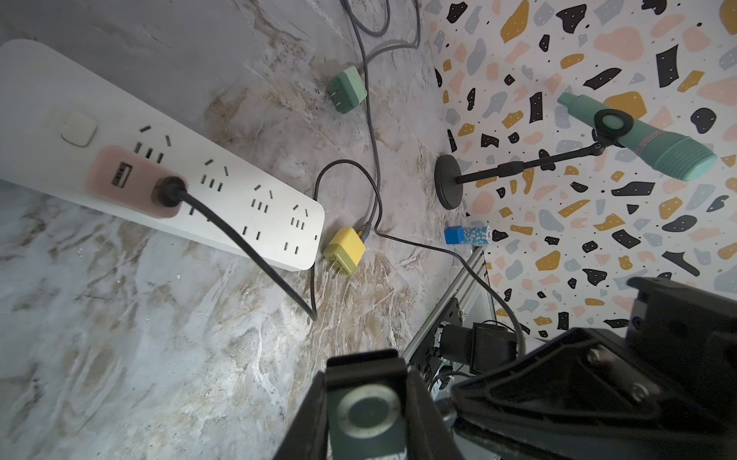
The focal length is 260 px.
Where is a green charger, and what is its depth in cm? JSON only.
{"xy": [347, 89], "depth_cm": 33.5}
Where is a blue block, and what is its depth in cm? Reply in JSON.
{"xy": [455, 235], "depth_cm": 57.2}
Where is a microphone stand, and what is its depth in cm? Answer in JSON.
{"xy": [448, 181], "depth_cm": 58.1}
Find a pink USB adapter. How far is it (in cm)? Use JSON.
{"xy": [131, 179], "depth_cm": 14.0}
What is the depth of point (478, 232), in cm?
59.3
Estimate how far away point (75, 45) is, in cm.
17.9
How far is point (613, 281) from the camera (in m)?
0.601
